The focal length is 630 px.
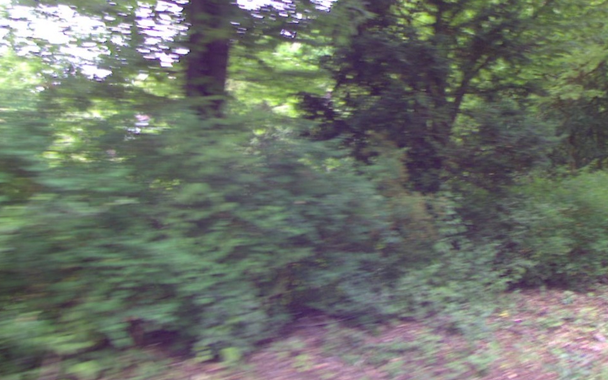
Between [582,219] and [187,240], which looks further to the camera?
[582,219]

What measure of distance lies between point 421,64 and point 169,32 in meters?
5.05

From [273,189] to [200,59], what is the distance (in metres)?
2.51

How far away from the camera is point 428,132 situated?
28.3ft

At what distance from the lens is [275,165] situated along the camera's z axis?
5266 mm

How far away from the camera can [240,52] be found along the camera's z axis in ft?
24.1

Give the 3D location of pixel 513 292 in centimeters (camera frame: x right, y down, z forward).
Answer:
(237, 113, 745)

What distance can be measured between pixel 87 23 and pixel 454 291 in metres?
4.59

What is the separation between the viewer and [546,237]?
28.0 ft

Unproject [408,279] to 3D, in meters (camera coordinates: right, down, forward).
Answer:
(1.01, 0.84, 6.30)

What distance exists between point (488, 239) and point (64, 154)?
5322mm

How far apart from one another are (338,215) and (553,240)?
3.77 metres

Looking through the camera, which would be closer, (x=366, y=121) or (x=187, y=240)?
(x=187, y=240)

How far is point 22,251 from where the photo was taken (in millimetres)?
3703

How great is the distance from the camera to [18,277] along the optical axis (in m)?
4.03

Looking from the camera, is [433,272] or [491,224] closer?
[433,272]

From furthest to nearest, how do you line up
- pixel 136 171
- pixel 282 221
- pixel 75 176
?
pixel 136 171 → pixel 282 221 → pixel 75 176

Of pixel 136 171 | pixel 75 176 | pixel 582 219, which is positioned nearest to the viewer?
pixel 75 176

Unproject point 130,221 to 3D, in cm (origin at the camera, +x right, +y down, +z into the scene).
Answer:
(-151, 27, 539)

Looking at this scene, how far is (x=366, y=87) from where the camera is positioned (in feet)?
29.7

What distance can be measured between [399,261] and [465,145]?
5.47 feet

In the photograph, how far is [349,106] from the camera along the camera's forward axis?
887 cm

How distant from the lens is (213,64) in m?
6.79
